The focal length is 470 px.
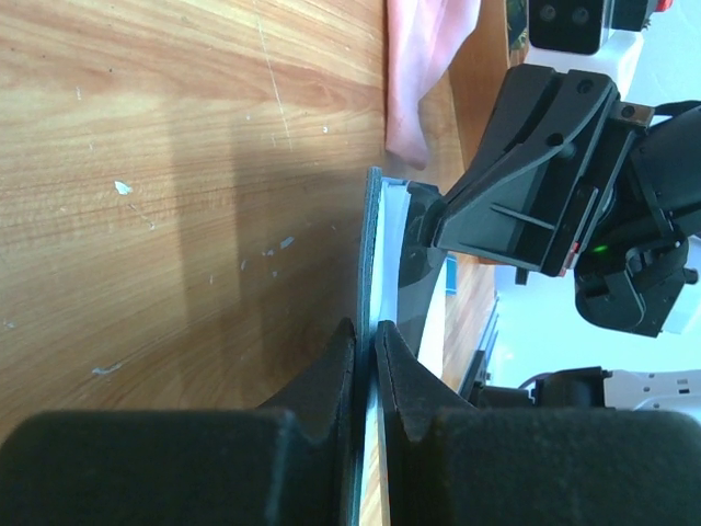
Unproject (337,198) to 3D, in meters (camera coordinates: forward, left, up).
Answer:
(0.208, 0.005, 0.028)

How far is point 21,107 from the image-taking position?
3.41 inches

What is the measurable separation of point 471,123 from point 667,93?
399 mm

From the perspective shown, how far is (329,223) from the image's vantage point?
201 mm

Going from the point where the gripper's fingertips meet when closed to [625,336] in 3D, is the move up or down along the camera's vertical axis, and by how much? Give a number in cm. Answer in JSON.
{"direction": "down", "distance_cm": 9.9}

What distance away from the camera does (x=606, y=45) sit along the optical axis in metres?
0.245

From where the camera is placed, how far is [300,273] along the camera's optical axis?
7.08 inches

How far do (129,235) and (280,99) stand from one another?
0.257ft

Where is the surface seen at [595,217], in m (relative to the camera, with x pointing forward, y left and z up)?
(0.242, -0.129, 0.024)

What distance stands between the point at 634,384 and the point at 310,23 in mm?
431

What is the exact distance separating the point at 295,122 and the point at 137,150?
0.243 ft

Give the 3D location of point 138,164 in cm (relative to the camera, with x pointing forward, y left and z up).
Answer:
(11.0, 4.8, 2.2)

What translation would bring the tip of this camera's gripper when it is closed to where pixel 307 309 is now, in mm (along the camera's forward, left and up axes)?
(36, 23, 2)

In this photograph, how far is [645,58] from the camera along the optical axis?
631 mm

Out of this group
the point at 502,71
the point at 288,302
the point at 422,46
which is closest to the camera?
the point at 288,302

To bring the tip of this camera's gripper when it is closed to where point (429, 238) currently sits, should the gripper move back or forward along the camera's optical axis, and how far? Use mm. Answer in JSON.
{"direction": "forward", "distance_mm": 48}

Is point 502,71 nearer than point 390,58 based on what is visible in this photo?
No

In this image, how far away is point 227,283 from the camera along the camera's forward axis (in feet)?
0.461

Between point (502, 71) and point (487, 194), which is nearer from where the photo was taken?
point (487, 194)

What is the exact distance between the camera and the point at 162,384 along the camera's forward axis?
0.389ft

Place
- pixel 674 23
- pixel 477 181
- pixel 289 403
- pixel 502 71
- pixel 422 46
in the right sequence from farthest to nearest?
pixel 674 23 > pixel 502 71 > pixel 422 46 > pixel 477 181 > pixel 289 403

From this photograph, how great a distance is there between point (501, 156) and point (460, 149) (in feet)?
0.799

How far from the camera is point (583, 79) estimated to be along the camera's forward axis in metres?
0.224

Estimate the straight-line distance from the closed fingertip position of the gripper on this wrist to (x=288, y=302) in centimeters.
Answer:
3.8

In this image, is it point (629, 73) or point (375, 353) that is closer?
point (375, 353)

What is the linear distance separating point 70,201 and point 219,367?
63 millimetres

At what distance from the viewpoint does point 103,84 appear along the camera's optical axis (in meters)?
0.101
